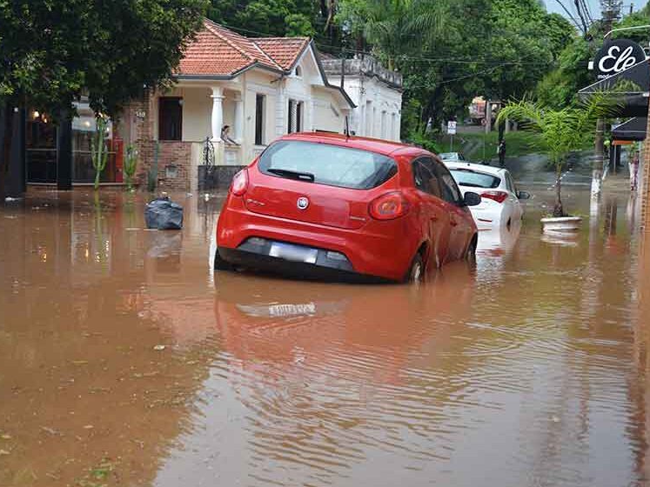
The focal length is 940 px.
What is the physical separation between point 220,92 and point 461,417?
28.6 meters

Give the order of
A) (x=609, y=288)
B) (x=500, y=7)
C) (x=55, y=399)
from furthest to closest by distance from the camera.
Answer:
(x=500, y=7), (x=609, y=288), (x=55, y=399)

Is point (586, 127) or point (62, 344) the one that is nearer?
point (62, 344)

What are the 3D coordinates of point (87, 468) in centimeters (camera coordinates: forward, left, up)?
(433, 110, -105)

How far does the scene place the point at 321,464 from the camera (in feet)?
14.9

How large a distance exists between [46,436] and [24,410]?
496 millimetres

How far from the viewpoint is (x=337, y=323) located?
7941mm

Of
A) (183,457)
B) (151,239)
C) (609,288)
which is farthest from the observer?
(151,239)

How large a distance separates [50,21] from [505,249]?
10069 mm

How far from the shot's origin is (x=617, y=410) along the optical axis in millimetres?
5715

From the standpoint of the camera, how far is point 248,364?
638 cm

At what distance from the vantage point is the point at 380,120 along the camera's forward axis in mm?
52196

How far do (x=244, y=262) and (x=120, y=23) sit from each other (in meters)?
10.6

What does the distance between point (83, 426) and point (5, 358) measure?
1.64 m

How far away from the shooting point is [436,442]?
4.95 m

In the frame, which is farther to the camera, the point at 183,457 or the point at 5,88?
the point at 5,88

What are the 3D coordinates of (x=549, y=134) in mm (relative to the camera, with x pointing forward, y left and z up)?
(19846, -4737, 2305)

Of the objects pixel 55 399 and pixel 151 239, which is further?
pixel 151 239

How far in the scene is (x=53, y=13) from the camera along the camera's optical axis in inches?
721

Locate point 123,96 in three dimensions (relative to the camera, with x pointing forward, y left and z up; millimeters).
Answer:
(20838, 4494, 3278)

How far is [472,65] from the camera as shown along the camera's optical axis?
190 ft

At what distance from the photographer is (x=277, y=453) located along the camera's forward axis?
468 cm

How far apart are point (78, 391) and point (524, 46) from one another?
189 ft
